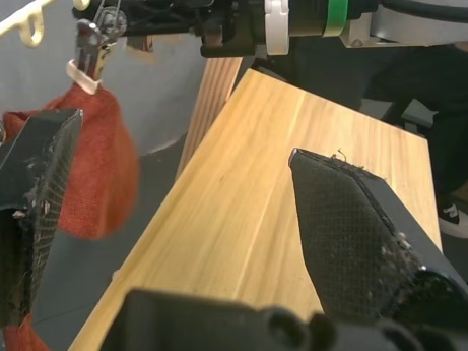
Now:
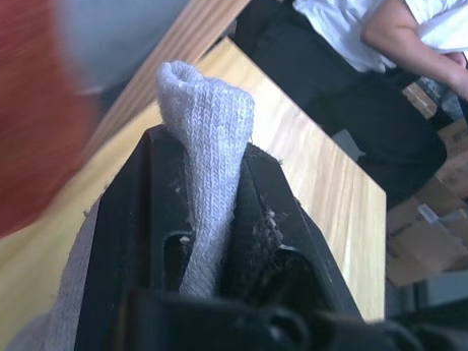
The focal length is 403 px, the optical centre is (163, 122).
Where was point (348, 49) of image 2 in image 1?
hidden
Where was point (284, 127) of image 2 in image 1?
[317, 118]
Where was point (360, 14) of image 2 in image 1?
out of view
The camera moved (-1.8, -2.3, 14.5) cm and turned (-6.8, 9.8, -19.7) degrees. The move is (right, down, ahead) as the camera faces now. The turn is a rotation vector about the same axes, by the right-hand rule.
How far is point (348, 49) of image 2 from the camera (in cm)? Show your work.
Same point in image 1: hidden, so can't triangulate
Depth by eye ≈ 97.1 cm
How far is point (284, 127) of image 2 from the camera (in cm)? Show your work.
Same point in image 1: (317, 118)
Lens distortion: small
Without the rotation = (317, 118) rotated by (6.8, -9.8, 19.7) degrees = (244, 111)
Shift in x = 244 - 284 = -40 px
Pixels from centre = 244 - 163 = 81 px
Depth = (focal length * move right - pixels from centre * move ahead) / shift = (403 * (-1.8) - 81 * 14.5) / (-40) = (-725.4 - 1174.5) / (-40) = -1899.9 / (-40) = 47.5 cm
